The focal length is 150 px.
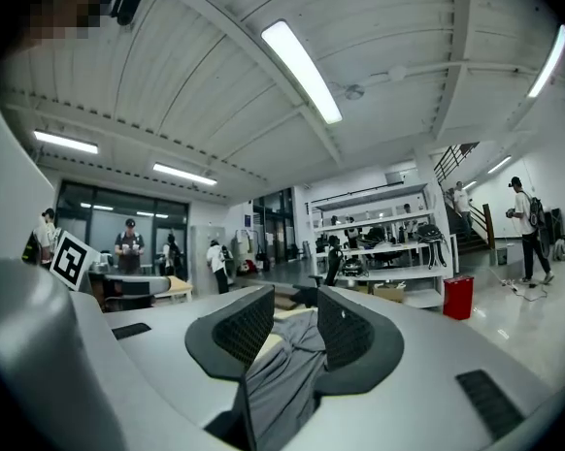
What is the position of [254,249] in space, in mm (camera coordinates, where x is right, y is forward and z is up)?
(-1004, 5313, -885)

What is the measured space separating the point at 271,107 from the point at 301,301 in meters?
2.478

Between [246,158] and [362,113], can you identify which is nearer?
[362,113]

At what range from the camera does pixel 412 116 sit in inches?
54.80

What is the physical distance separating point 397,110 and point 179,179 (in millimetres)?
4539

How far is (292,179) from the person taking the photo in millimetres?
3280

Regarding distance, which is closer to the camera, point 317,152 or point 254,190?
point 317,152

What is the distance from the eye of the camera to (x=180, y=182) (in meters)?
3.291

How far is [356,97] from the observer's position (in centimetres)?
98.9

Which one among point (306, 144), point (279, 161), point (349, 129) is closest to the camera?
point (349, 129)

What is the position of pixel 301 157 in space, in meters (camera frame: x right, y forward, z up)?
(0.362, 2.697, 1.334)

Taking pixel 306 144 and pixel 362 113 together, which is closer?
pixel 362 113

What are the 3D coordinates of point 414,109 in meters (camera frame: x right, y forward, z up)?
(1.845, 1.246, 1.637)

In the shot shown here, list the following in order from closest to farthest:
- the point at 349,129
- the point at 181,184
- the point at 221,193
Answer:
the point at 349,129, the point at 181,184, the point at 221,193

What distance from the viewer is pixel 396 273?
174.3 cm

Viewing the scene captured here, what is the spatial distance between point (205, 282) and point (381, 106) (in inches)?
191.74

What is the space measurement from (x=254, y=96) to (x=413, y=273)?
297.0cm

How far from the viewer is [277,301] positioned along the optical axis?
9.029 feet

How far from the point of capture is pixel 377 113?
1.503 m

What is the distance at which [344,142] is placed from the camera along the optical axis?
2.205m

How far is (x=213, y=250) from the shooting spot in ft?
10.742

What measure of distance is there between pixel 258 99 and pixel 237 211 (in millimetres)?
4035

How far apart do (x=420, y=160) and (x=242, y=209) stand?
5.174 meters
